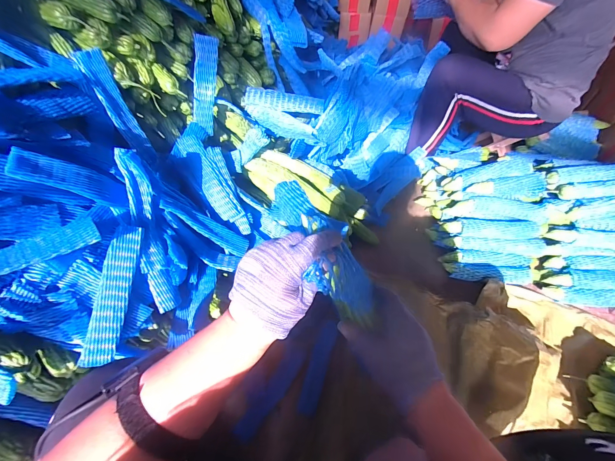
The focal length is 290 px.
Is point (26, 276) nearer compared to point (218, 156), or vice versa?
point (26, 276)

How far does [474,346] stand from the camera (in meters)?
0.746

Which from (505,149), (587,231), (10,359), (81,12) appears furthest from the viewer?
(505,149)

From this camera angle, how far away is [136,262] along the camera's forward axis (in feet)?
1.752

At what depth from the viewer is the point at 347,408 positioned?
68.7 cm

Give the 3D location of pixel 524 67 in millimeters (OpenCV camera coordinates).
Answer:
(679, -509, 892)

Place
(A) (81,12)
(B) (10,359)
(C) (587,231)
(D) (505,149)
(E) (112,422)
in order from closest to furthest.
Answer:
(E) (112,422) < (B) (10,359) < (A) (81,12) < (C) (587,231) < (D) (505,149)

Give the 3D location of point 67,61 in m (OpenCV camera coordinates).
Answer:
(-0.501, -0.351, 0.594)

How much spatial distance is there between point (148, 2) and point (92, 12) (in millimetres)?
122

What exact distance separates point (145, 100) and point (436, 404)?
87.1 centimetres

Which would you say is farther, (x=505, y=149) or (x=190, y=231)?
(x=505, y=149)

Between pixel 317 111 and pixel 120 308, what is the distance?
2.425ft

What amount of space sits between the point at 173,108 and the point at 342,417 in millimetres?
926

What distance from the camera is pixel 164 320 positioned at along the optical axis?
64.8cm

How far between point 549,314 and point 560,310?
0.040 m

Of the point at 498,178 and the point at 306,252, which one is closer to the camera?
the point at 306,252

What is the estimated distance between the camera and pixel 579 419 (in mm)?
665

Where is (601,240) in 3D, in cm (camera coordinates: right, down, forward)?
(88.8, 2.9, 86.1)

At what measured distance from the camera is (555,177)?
0.928 m

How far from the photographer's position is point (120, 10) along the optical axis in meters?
0.627

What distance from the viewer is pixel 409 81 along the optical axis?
1.024m

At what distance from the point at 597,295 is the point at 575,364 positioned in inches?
9.55

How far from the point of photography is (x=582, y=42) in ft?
2.627
